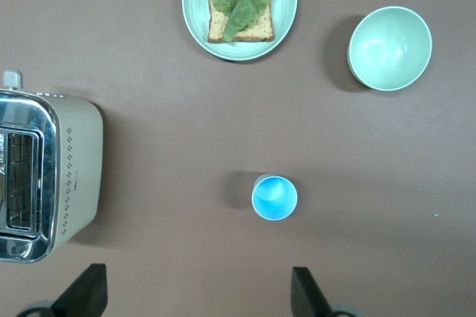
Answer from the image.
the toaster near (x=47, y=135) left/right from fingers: 228mm left
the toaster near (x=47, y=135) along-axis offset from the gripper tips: 275mm
